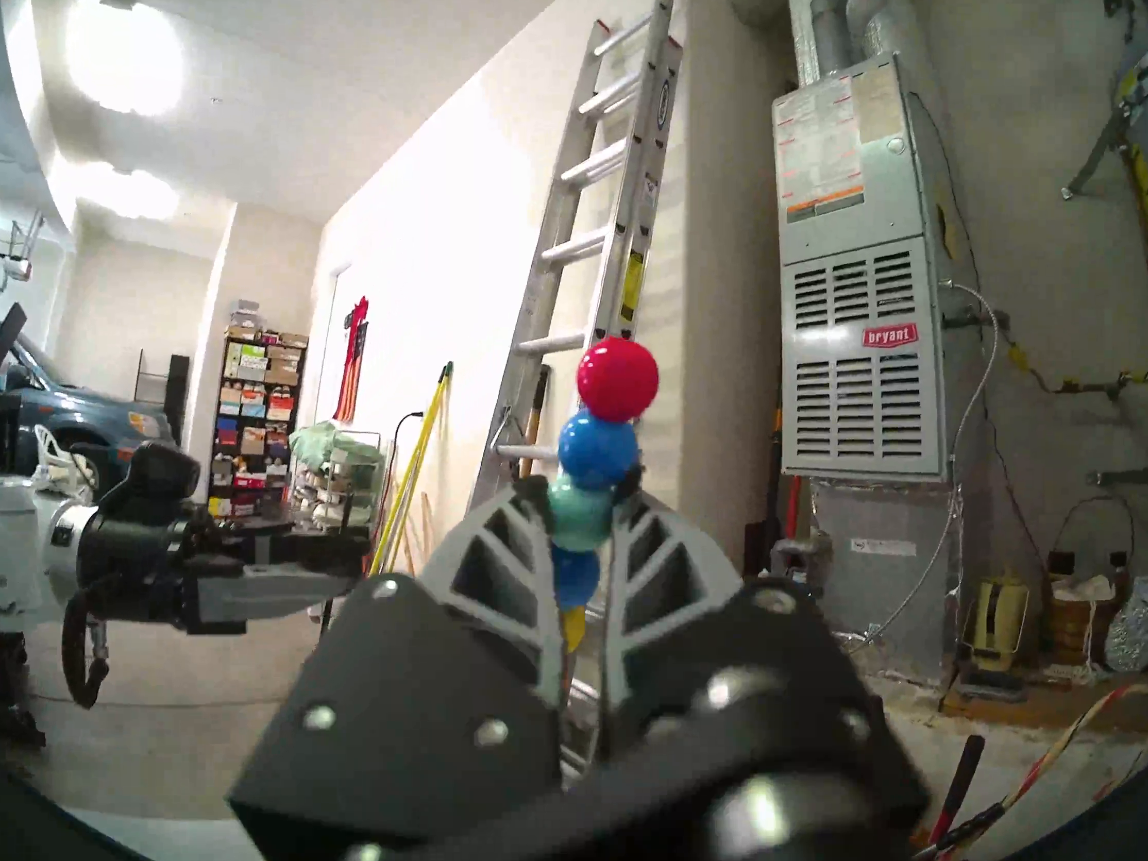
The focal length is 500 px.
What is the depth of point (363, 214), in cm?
411.2
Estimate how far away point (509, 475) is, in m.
1.403
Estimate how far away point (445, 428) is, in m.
2.352
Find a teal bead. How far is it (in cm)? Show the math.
Location: (582, 513)
Edge pixels: (580, 487), (580, 552)
Apparent size = 552 - 487 = 65 px
Physical size ~ 1.4 cm
Distance from the camera = focal length * physical size / apparent size = 500 * 1.4 / 65 = 10.8 cm
